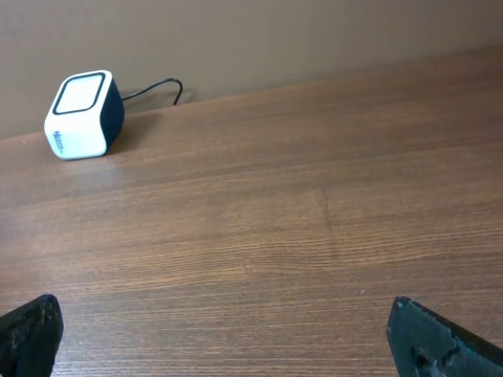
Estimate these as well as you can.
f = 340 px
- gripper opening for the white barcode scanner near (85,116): 11 cm.
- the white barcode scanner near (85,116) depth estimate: 47 cm.
